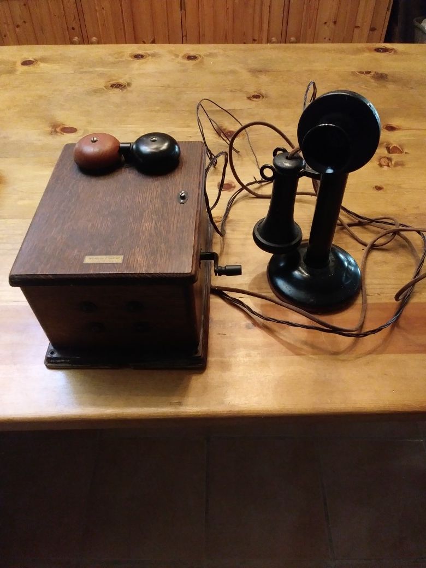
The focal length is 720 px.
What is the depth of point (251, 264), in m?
1.037
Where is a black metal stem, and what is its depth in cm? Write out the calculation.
Location: (325, 218)
Edge pixels: (313, 267), (336, 173)
Size in the image = sqrt((336 - 313)^2 + (267 - 173)^2) = 97 px
Real size: about 12.3 cm
Distance from the camera = focal length * real size / size in the image = 720 * 12.3 / 97 = 91.3 cm
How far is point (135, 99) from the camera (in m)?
1.351
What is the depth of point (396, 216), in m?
1.103
